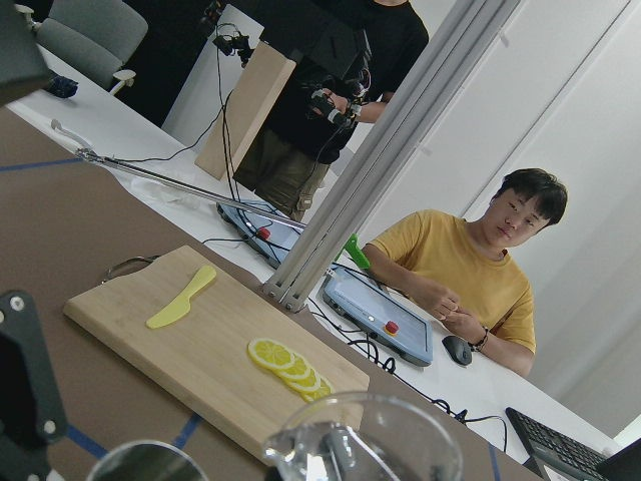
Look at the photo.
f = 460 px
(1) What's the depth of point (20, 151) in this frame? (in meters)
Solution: 0.665 m
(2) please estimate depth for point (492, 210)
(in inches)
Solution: 58.6 in
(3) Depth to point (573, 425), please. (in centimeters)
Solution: 130.9 cm
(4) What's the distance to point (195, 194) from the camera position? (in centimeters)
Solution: 107.2 cm
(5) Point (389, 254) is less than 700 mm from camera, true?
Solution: no
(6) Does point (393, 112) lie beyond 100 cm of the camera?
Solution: no
